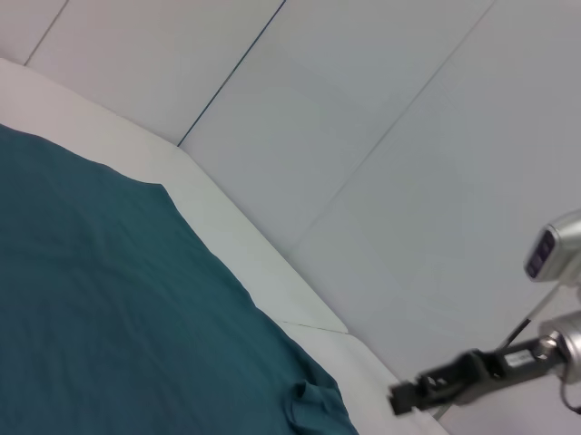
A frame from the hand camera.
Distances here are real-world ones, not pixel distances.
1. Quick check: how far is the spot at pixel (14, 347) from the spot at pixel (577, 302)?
70 cm
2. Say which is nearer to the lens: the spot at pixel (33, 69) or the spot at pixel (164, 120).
the spot at pixel (33, 69)
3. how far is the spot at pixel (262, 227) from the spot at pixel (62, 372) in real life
72 cm
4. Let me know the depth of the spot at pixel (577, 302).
76 cm
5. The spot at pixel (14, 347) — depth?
34 cm
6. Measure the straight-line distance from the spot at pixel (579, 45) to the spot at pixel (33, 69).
84 cm
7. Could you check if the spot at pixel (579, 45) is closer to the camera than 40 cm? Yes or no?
no
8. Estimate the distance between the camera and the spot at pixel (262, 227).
106 cm
